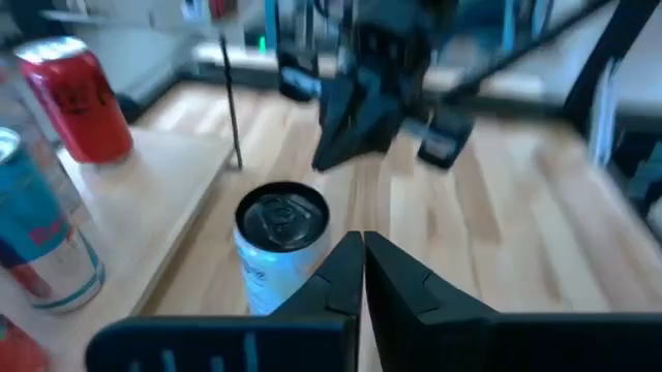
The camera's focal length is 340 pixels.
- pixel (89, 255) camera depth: 249 millimeters.
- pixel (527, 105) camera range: 606 millimeters.
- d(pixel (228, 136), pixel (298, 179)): 149 millimeters.
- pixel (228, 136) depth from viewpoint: 515 millimeters.
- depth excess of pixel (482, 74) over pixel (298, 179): 111 millimeters.
